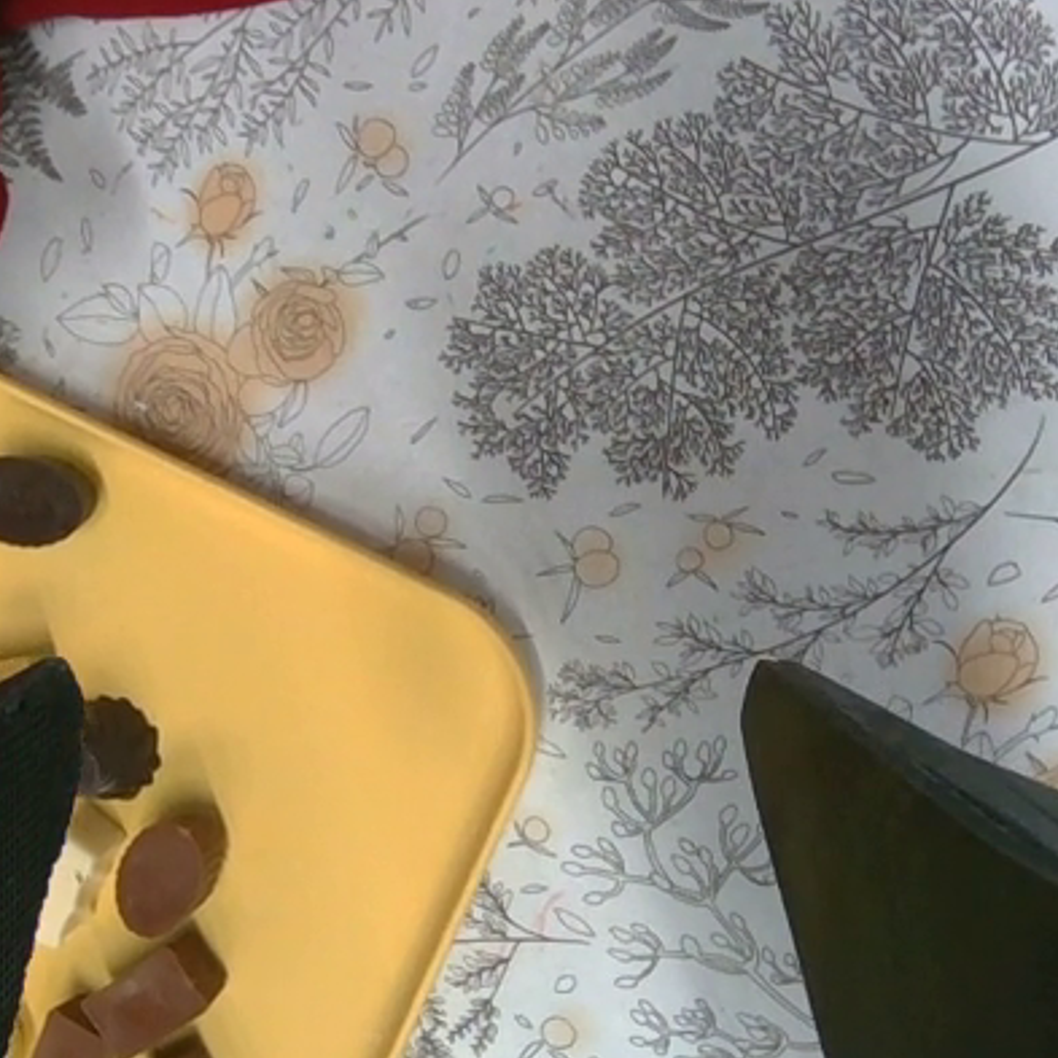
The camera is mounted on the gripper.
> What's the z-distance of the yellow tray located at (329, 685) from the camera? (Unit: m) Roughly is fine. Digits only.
0.31
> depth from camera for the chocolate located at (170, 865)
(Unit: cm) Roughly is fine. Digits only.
31
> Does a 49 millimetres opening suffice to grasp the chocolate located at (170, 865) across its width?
Yep
